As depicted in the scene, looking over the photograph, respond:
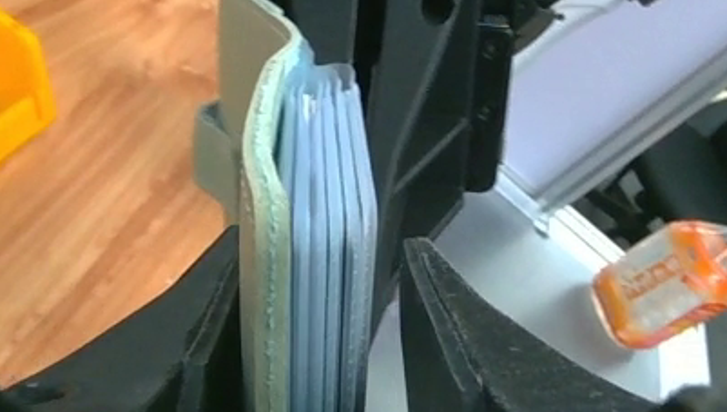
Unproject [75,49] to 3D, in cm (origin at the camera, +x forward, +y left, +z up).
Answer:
(66.1, 25.0, 13.5)

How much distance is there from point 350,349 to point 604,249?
99.2 centimetres

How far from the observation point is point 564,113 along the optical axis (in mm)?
925

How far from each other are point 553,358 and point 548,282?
857mm

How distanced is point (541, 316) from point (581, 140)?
21.9 centimetres

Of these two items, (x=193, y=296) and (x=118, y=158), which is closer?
(x=193, y=296)

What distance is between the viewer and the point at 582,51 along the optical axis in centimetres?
87.3

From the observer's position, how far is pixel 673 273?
857 mm

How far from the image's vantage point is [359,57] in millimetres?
180

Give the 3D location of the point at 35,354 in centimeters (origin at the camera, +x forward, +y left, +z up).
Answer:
(50.2, 21.0, -9.5)

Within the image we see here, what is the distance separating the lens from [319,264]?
9.9 centimetres

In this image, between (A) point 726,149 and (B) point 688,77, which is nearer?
(B) point 688,77

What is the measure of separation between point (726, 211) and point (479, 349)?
2654 mm

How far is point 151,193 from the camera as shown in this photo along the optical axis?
2.062ft

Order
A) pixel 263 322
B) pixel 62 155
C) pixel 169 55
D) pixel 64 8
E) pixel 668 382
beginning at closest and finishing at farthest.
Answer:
pixel 263 322 < pixel 62 155 < pixel 64 8 < pixel 169 55 < pixel 668 382

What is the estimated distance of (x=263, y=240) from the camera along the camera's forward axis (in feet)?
0.32

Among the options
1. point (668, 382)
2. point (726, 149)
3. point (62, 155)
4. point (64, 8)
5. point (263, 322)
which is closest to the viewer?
point (263, 322)

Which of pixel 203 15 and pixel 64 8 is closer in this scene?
pixel 64 8

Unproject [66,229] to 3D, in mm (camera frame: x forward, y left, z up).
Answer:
(563, 216, -17)

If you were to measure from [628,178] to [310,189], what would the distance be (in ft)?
9.18

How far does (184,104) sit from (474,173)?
0.53 metres

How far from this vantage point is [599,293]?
3.070ft

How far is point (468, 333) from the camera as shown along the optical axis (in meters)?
0.09
